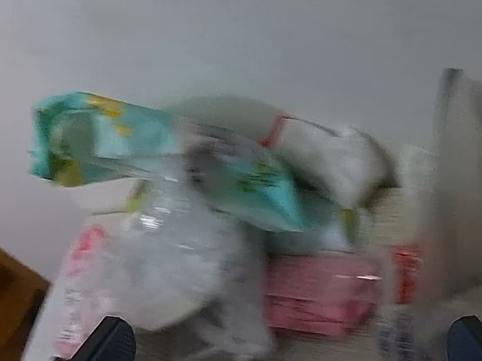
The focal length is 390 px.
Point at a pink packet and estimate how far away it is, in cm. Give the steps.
Position in the image: (328, 296)
Endpoints: (323, 254), (323, 334)
Size in pixels = 334 − 254 = 80 px
True size ≈ 5.4 cm
Depth = focal length × true size ÷ size in pixels = 390 × 5.4 ÷ 80 = 26.3 cm
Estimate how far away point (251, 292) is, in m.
0.23
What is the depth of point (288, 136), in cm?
26.2
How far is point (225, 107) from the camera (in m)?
0.26
